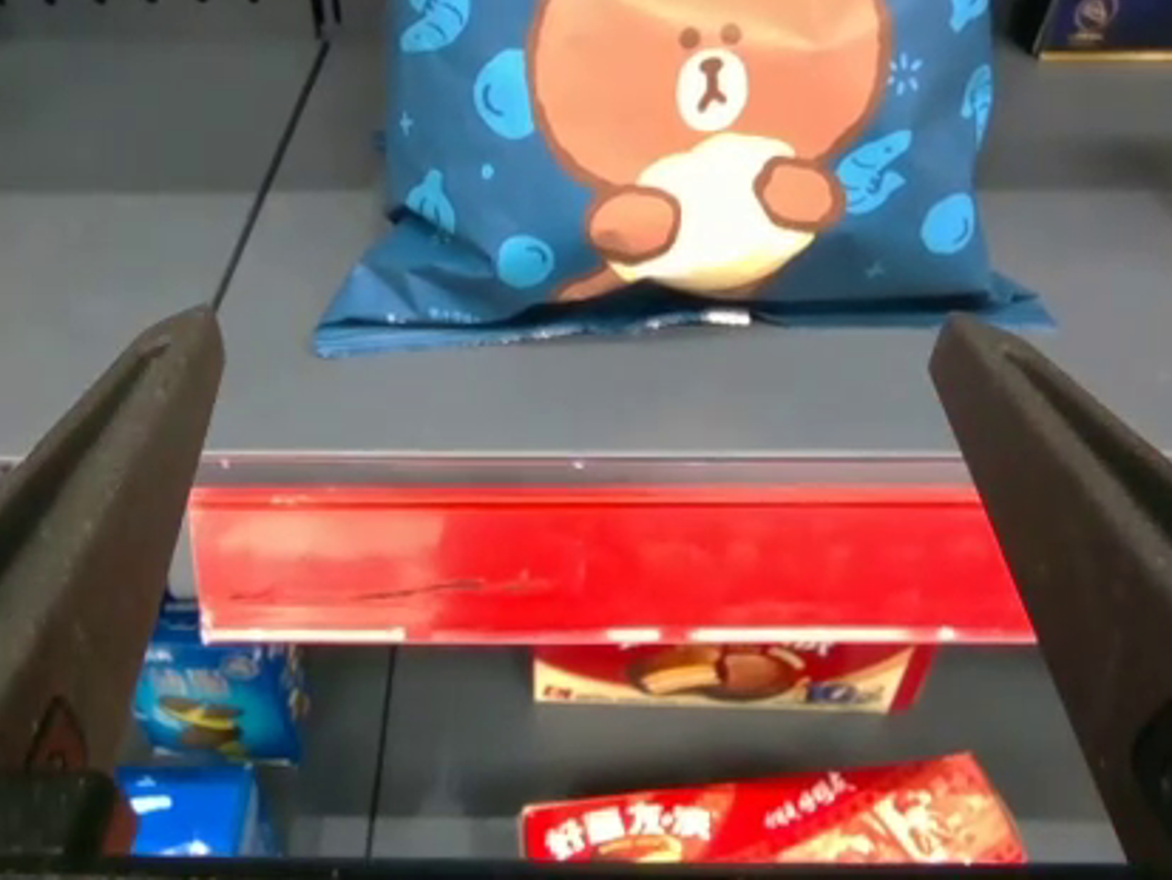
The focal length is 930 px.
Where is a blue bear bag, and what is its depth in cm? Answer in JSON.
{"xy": [696, 46], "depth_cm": 22.1}
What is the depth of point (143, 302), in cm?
28.1
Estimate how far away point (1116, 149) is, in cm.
35.2
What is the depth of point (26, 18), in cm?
43.3
